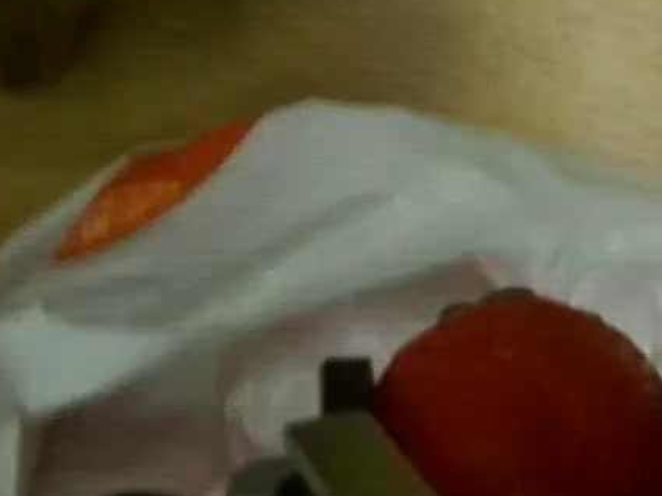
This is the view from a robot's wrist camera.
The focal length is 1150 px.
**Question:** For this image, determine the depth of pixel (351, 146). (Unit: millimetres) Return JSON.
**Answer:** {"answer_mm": 221}

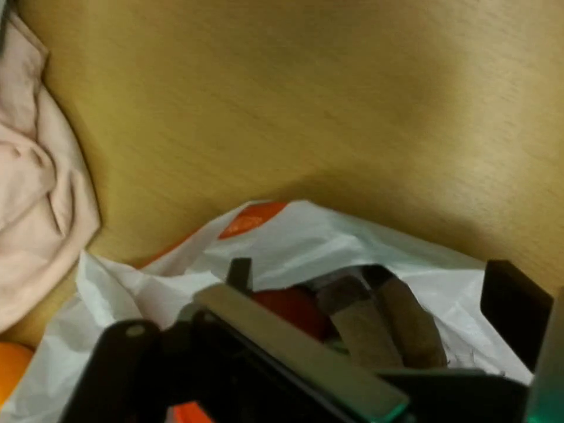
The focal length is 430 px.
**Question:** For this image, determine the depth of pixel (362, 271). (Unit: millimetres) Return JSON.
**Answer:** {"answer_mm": 268}

